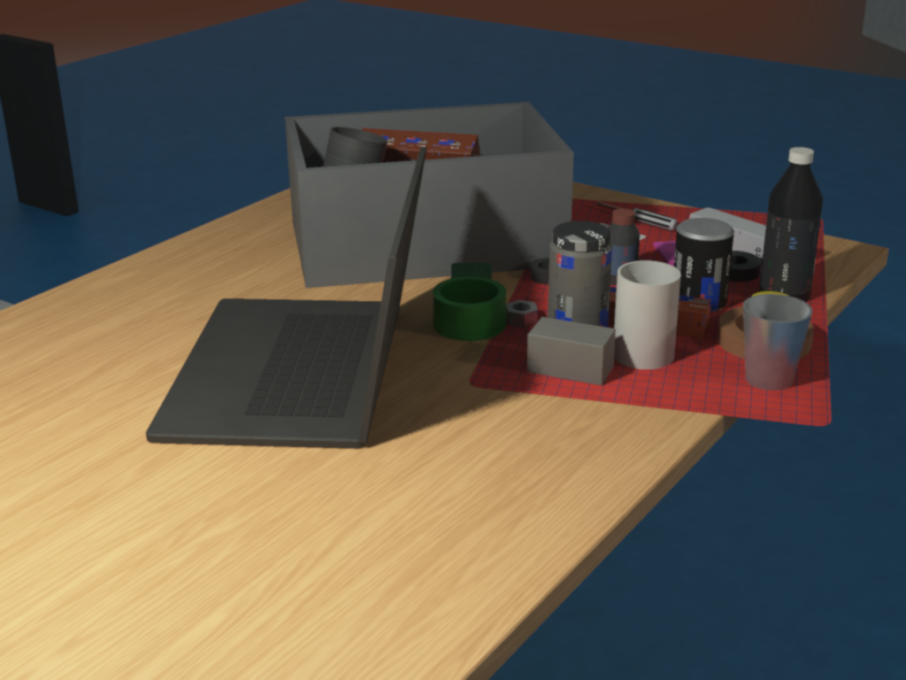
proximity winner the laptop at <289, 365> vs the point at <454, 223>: the laptop at <289, 365>
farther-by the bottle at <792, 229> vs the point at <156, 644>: 0.55 m
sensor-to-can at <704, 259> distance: 1.60 m
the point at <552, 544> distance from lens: 1.18 m
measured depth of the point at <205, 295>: 1.71 m
